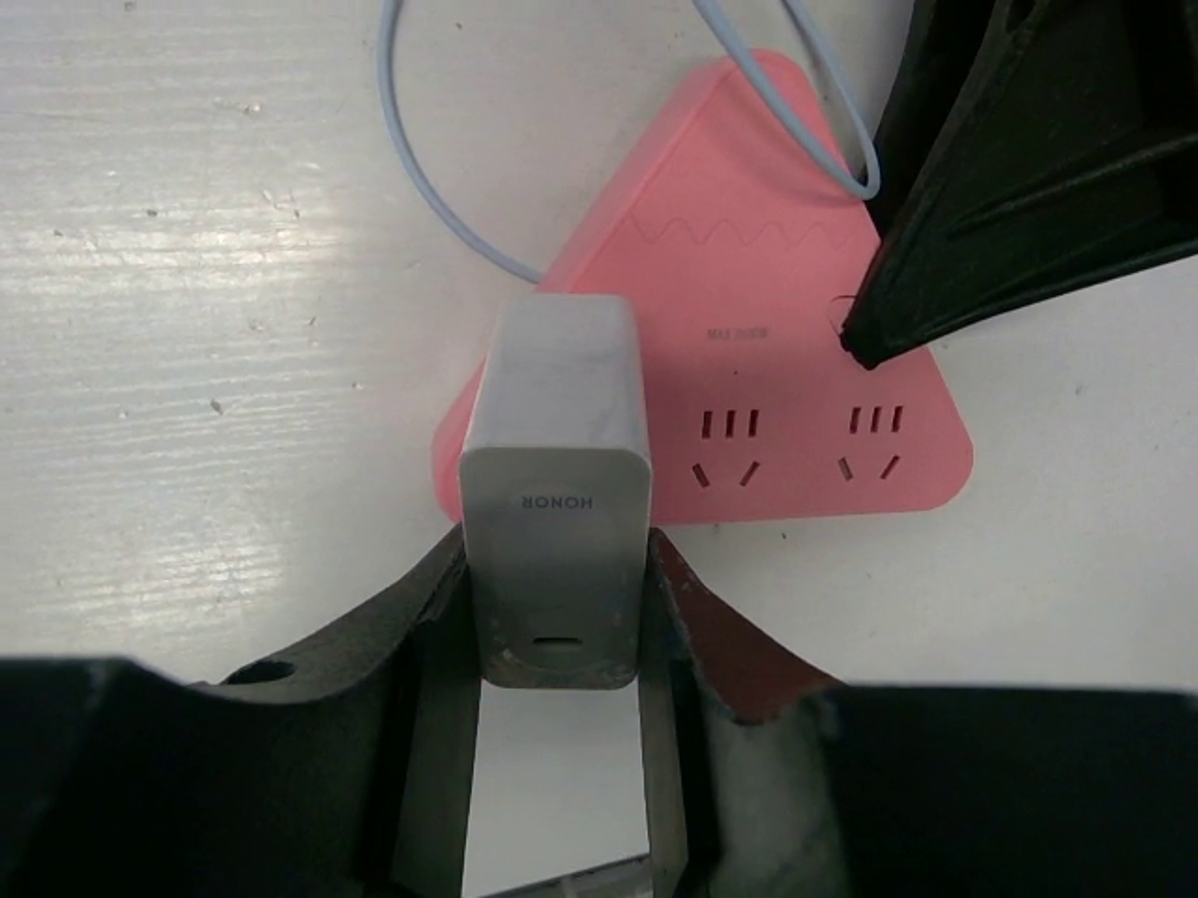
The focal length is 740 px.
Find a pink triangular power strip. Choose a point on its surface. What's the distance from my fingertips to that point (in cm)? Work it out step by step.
Where the fingertips would meet: at (567, 541), depth: about 14.9 cm
Pink triangular power strip: at (738, 251), depth: about 17.6 cm
Ahead = object depth - fingertip depth = 17.6 - 14.9 = 2.7 cm
Right of the fingertips: about 4.0 cm
Down from the fingertips: about -6.6 cm
Straight-line distance = sqrt(ahead^2 + right^2 + down^2) = sqrt(2.7^2 + 4.0^2 + (-6.6)^2) = 8.2 cm
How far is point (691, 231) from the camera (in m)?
0.173
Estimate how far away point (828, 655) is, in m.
0.253
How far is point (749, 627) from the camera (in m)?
0.093
